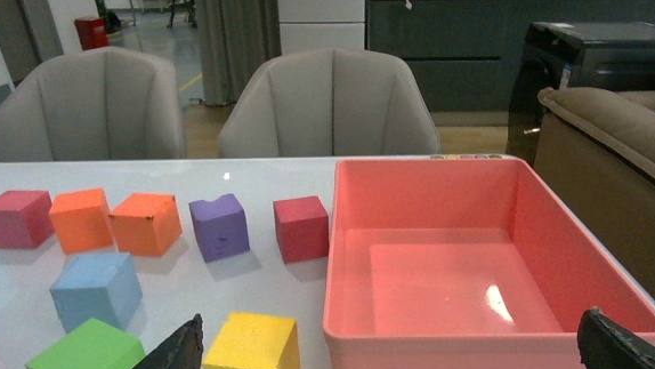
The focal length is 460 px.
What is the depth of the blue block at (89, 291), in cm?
46.0
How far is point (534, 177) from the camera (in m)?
0.550
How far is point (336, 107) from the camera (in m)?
1.043
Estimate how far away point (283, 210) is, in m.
0.565
